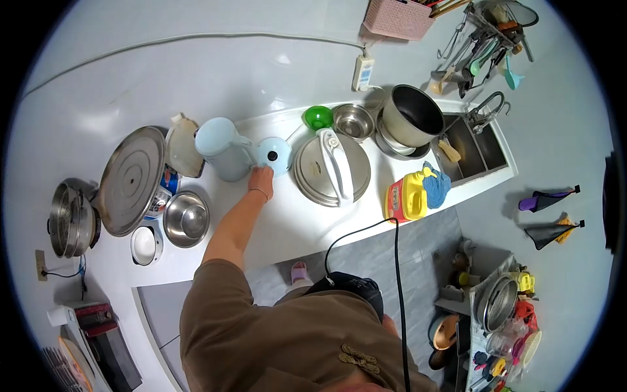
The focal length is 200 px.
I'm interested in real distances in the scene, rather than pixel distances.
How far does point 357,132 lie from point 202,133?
1.981ft

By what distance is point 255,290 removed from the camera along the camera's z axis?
1.314 meters

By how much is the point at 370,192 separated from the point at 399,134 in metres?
0.248

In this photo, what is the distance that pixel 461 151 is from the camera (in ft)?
3.385

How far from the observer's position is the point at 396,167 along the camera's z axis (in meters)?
0.765

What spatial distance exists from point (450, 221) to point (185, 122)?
2.035 metres

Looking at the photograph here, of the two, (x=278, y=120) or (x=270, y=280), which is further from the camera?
(x=270, y=280)

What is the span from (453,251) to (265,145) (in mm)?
1758

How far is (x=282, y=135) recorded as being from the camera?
756 millimetres

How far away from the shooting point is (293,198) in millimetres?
710

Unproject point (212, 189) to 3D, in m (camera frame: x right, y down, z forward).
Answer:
(-0.378, -0.052, 0.693)

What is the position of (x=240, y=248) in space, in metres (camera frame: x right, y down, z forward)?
(-0.156, 0.099, 0.408)

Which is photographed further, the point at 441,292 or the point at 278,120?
the point at 441,292

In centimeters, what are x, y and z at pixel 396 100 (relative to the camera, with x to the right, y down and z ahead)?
(37.5, -45.7, 75.8)

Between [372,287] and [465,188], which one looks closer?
[372,287]

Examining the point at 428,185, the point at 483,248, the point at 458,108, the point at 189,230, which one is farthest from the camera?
the point at 483,248

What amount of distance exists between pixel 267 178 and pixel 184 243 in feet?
1.263

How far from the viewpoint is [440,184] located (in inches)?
29.96

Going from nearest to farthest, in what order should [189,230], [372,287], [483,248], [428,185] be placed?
1. [372,287]
2. [189,230]
3. [428,185]
4. [483,248]

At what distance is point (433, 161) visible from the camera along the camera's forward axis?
79.7cm

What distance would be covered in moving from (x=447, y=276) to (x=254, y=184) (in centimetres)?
178.6

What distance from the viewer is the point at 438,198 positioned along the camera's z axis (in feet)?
2.474

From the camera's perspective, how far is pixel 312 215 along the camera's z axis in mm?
700
